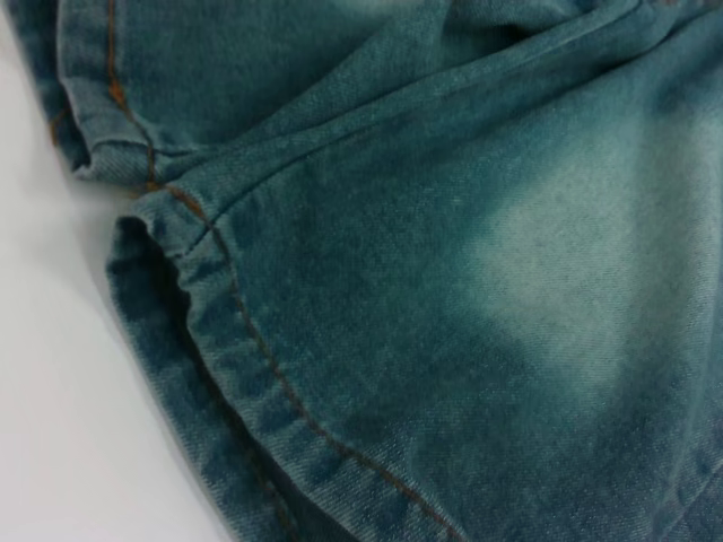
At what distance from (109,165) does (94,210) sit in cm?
1.4

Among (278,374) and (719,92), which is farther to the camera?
(719,92)

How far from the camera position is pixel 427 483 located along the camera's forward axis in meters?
0.192

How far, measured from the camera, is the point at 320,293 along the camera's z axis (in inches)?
7.78

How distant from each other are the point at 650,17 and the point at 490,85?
0.083 meters

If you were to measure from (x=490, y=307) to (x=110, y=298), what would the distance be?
0.117 metres

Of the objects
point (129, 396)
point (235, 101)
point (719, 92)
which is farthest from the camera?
point (719, 92)

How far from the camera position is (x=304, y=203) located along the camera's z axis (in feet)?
0.660

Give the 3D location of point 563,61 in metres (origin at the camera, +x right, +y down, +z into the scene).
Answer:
(0.078, -0.080, 0.258)

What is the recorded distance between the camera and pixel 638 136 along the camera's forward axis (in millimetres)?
278

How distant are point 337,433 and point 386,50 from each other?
0.400ft

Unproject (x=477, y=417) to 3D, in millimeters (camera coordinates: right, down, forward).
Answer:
(37, 43, 208)

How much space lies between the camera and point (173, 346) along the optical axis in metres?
0.178

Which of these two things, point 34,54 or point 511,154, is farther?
point 511,154

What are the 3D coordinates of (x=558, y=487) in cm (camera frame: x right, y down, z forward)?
(6.3, 6.5, 21.2)

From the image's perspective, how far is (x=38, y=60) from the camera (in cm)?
19.2

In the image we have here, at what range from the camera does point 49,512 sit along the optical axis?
0.156 m

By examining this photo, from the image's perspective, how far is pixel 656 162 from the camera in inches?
10.98

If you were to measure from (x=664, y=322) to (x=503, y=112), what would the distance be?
95 millimetres

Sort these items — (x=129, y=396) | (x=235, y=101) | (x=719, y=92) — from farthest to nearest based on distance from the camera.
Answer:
1. (x=719, y=92)
2. (x=235, y=101)
3. (x=129, y=396)

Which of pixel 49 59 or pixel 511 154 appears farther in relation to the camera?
pixel 511 154

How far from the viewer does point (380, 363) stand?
200 millimetres

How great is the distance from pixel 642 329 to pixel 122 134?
0.602ft
